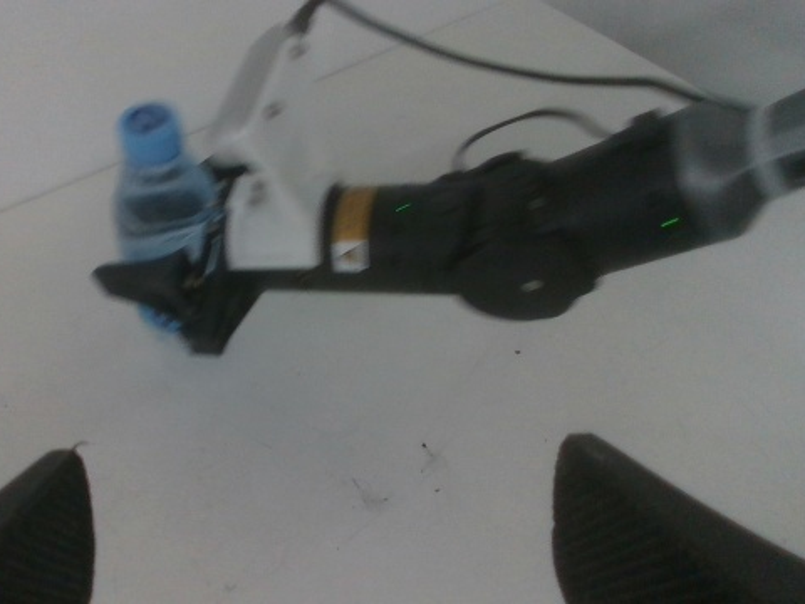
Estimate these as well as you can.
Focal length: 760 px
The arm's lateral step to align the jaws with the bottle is 7 centimetres left.
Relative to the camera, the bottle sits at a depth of 39 centimetres.
